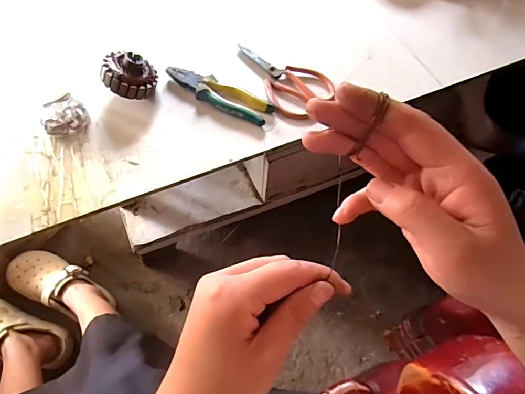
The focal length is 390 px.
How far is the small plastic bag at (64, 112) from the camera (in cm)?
62.5
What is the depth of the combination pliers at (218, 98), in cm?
64.3
